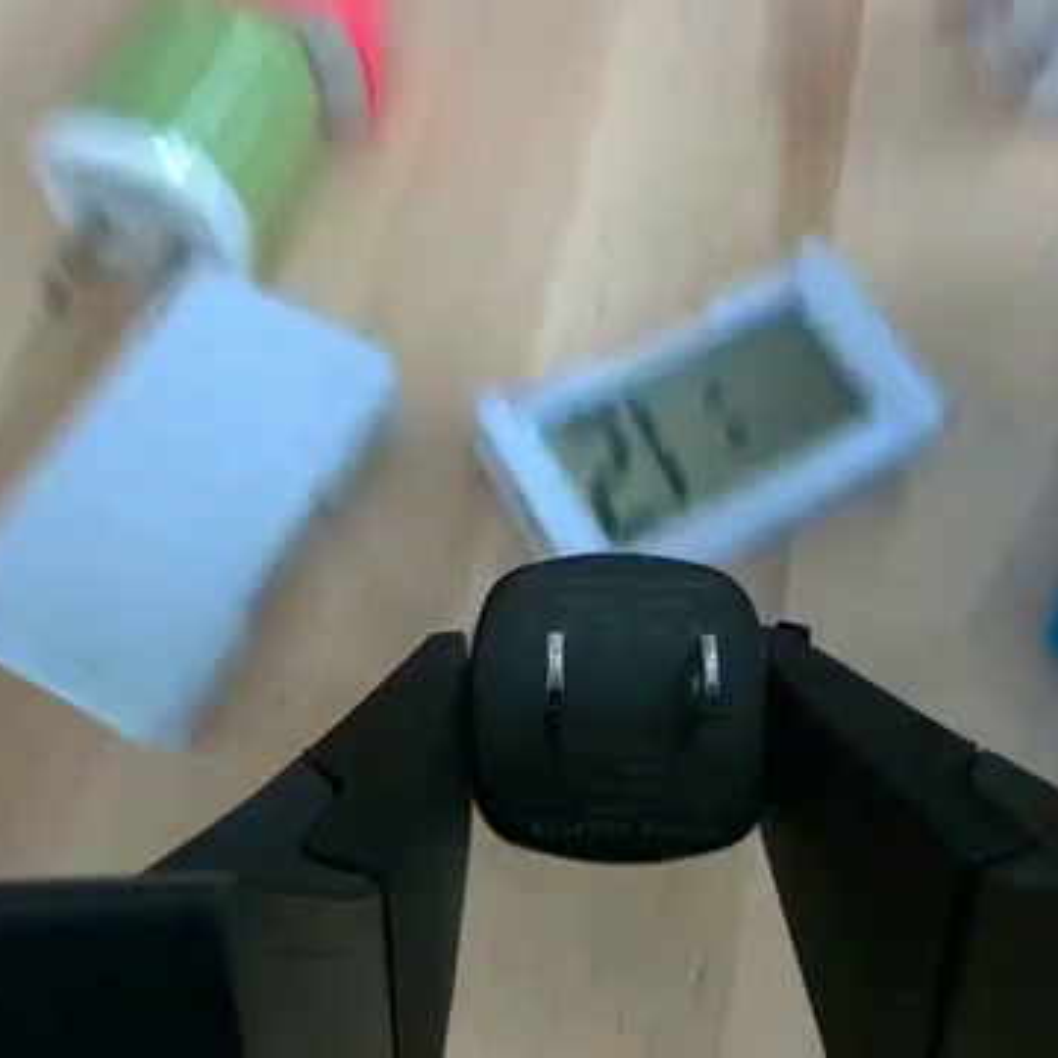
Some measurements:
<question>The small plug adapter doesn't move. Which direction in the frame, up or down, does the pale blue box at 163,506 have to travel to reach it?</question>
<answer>down</answer>
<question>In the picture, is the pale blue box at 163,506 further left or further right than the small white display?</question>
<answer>left</answer>
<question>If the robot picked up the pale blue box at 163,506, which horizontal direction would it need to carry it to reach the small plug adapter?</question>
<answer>right</answer>
